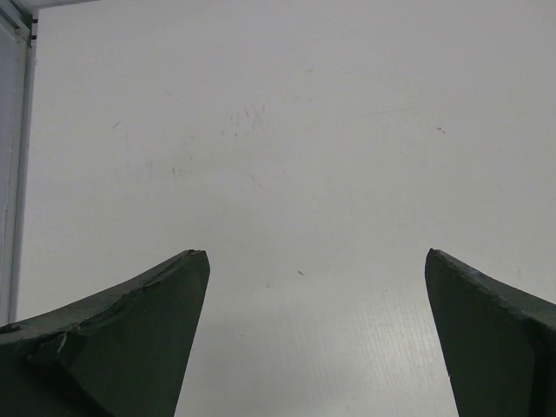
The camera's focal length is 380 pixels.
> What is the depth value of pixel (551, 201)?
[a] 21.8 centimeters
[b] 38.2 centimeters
[b] 38.2 centimeters
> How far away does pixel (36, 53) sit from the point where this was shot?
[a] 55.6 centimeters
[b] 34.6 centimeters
[a] 55.6 centimeters
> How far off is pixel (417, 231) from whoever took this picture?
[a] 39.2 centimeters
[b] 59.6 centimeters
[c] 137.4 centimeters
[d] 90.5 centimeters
[a] 39.2 centimeters
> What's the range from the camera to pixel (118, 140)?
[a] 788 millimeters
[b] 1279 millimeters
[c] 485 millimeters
[c] 485 millimeters
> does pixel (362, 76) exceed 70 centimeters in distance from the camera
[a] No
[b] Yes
[a] No
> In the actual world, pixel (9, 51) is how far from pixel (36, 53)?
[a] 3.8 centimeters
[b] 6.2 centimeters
[a] 3.8 centimeters
